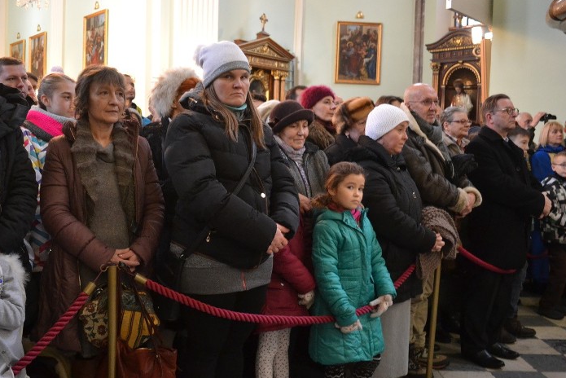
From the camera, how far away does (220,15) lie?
13.4m

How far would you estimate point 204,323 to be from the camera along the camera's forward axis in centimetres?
276

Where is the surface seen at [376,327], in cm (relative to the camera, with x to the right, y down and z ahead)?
(49, 73, 324)

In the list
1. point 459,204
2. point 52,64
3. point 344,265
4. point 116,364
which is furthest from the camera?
point 52,64

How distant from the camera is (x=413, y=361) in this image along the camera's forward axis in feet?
13.2

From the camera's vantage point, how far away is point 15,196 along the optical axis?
8.64ft

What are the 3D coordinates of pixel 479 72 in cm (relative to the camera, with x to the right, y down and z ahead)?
(442, -263, 1403)

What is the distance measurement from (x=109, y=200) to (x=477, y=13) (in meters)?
6.72

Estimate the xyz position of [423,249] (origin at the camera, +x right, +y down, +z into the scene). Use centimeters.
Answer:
(80, 35, 354)

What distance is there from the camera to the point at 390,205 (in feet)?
11.3

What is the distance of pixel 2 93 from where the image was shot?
128 inches

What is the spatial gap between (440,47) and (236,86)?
1251 centimetres

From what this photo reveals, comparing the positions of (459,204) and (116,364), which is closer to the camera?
(116,364)

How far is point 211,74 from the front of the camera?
2810mm

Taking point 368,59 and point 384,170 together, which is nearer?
point 384,170

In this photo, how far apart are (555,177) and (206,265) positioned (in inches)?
168

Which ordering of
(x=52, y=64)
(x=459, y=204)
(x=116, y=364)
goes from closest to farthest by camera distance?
(x=116, y=364) < (x=459, y=204) < (x=52, y=64)

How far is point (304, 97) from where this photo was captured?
4432mm

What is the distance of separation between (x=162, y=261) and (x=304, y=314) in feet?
2.63

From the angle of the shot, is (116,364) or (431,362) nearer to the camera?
(116,364)

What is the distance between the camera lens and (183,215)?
2763 millimetres

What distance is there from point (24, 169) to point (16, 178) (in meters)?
0.06

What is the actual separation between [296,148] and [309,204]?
374 mm
